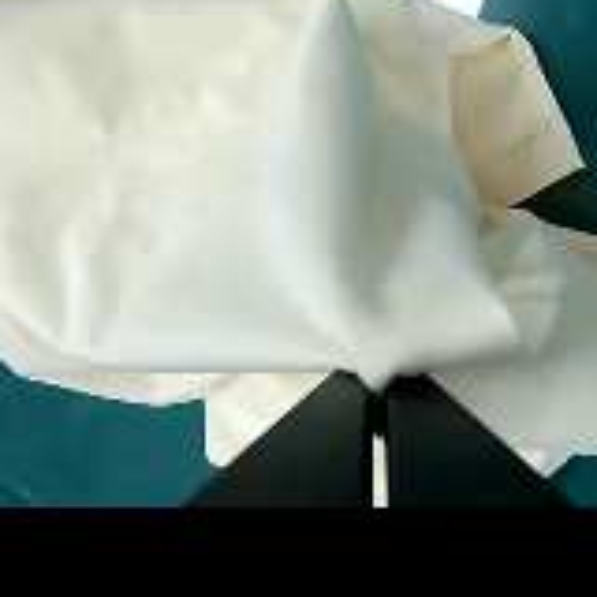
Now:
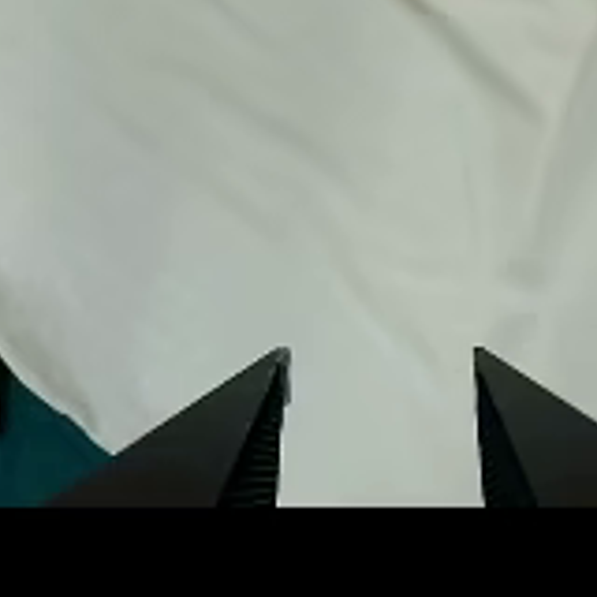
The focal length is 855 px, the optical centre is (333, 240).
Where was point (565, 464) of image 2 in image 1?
on the gripper
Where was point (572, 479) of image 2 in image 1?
on the gripper
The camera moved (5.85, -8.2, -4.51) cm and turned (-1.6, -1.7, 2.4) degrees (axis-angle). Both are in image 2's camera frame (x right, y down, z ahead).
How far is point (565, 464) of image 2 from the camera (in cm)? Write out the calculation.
Match in image 1: it moves with the camera, so can't triangulate
Depth by eye ~ 11.4 cm
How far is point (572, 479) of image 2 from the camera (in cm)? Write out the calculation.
Match in image 1: it moves with the camera, so can't triangulate
Depth by eye ~ 11.0 cm
